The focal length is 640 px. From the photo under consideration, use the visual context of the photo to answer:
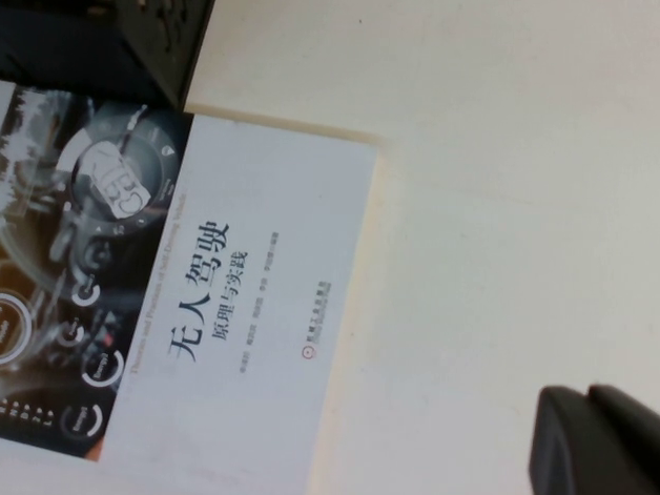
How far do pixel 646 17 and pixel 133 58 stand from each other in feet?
0.915

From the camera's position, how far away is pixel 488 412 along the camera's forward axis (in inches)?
12.37

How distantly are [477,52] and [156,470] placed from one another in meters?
0.281

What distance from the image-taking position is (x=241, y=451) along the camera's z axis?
12.20 inches

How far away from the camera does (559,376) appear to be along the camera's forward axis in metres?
0.316

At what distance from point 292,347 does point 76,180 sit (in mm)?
150

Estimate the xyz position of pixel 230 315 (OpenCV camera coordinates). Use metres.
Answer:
(-0.051, 0.035, 0.325)

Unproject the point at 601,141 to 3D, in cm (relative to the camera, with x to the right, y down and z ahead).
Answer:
(14.5, -5.7, 34.6)

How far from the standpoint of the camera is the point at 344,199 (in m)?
0.338

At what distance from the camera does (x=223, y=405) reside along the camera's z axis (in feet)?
1.035

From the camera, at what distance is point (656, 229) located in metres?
0.332

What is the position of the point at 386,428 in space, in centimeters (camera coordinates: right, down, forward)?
(2.8, 9.0, 31.5)

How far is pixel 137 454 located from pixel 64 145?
6.73 inches

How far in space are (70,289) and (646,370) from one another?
29.4 centimetres

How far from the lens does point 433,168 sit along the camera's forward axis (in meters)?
0.347

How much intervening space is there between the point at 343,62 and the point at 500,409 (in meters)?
0.207

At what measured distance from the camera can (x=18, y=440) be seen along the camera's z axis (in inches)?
12.57

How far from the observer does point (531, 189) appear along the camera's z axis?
1.119ft
